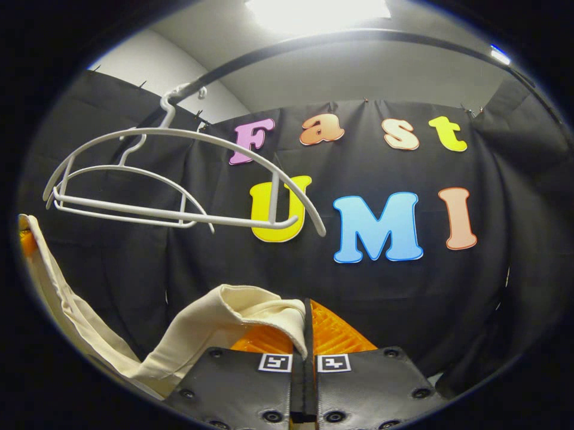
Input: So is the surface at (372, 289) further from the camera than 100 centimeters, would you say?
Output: no
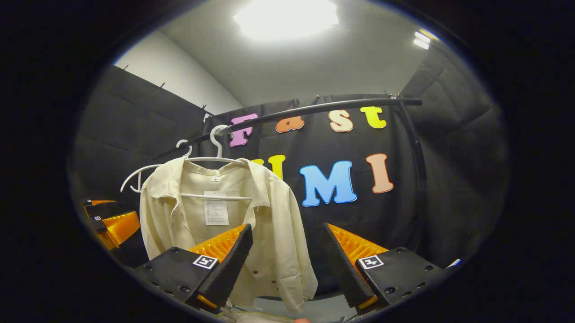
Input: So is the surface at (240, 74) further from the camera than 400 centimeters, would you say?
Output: no
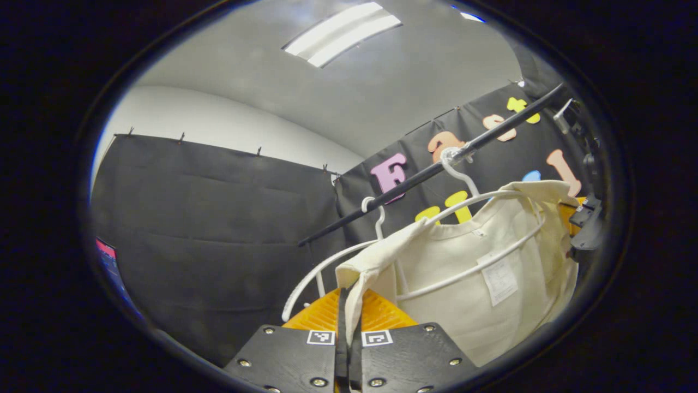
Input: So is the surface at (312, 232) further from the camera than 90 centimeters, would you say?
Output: yes
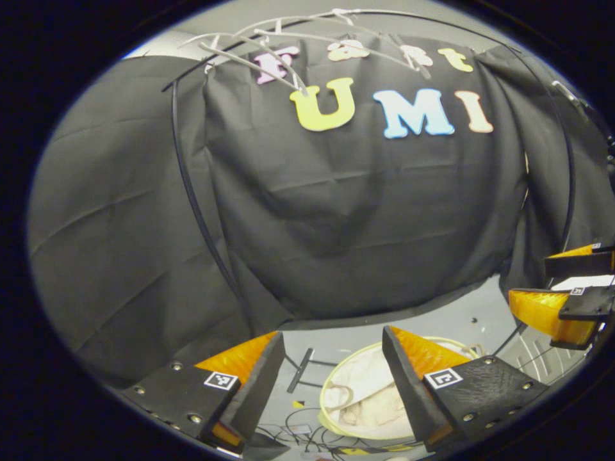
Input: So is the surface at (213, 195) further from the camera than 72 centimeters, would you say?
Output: yes
